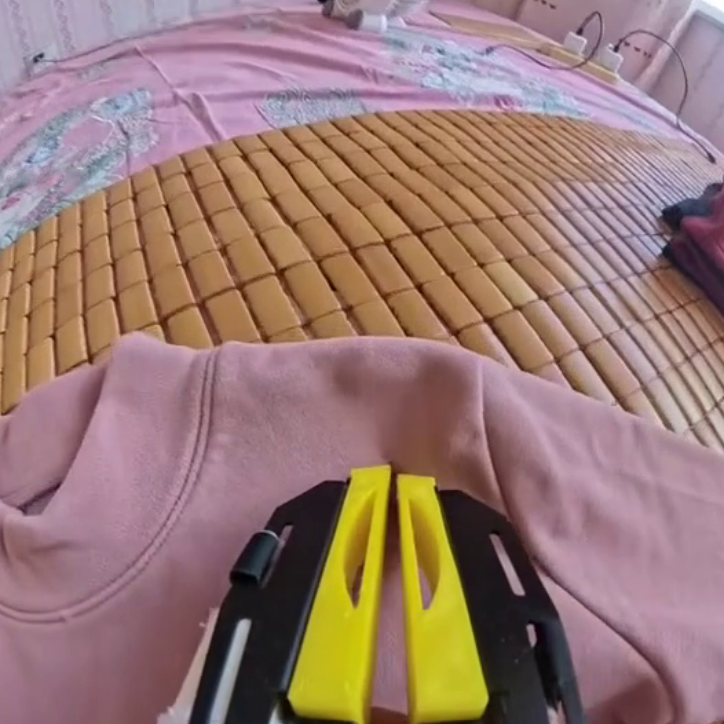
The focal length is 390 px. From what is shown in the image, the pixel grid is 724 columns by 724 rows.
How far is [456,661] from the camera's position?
5.4 centimetres

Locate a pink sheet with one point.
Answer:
[149, 92]

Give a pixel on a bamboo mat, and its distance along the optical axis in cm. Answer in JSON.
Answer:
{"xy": [342, 208], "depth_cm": 30.8}

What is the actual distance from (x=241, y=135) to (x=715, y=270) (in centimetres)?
48.8

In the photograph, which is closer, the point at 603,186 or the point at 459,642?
the point at 459,642

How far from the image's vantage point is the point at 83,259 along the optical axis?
281 millimetres

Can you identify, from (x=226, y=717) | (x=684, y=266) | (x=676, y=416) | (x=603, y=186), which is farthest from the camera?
(x=603, y=186)

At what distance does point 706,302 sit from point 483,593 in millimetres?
416

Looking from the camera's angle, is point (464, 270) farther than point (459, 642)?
Yes

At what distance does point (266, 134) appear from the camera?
1.254 ft

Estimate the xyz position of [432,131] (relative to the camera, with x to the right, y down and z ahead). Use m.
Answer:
(0.072, -0.265, 0.406)

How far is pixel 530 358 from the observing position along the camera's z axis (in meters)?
0.24

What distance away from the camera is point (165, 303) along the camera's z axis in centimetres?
25.0

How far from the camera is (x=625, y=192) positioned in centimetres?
39.8

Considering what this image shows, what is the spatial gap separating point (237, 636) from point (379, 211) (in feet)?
1.00

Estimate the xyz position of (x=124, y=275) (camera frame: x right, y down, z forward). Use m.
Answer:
(-0.177, -0.073, 0.267)

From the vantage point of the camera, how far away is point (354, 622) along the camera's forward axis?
6.4cm

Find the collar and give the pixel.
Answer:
[52, 545]

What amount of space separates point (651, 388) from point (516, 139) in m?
0.35

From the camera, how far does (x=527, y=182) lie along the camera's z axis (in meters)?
0.36
